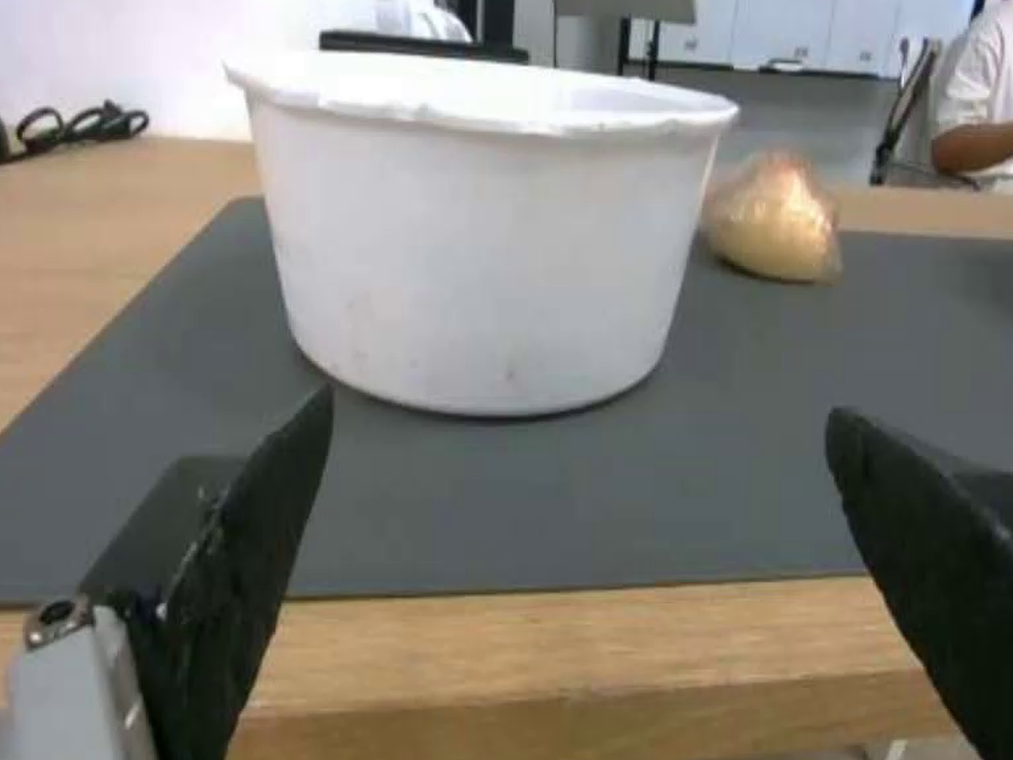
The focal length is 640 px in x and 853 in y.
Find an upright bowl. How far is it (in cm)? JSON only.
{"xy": [474, 233], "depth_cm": 23.3}
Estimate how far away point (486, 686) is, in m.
0.169
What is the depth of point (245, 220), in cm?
47.7
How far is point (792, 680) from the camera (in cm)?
18.0
